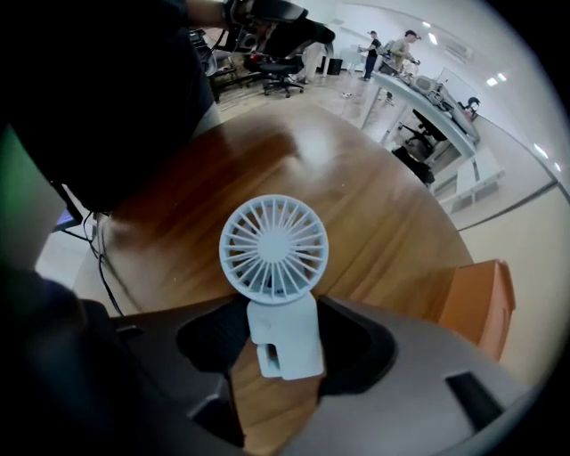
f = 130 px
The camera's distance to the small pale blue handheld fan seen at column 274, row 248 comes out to 9 centimetres.
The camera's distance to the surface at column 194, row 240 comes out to 13 centimetres.
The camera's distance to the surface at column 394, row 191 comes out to 15 centimetres.
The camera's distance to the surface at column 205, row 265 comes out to 12 centimetres.
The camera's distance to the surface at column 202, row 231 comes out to 13 centimetres.
